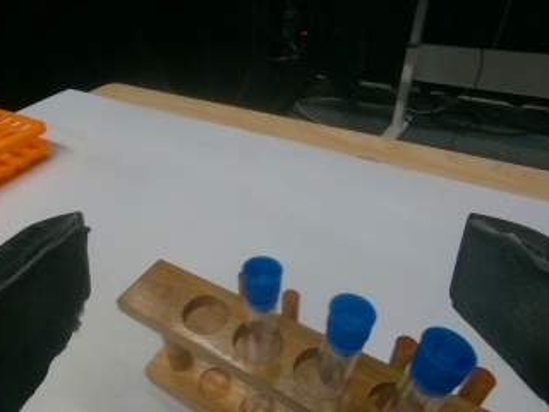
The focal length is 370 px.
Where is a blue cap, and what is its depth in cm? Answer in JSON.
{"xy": [445, 356], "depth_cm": 11.5}
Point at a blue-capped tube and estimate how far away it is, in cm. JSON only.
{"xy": [350, 315], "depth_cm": 13.0}
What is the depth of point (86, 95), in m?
0.662
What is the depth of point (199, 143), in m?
0.495
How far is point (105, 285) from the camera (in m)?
0.313
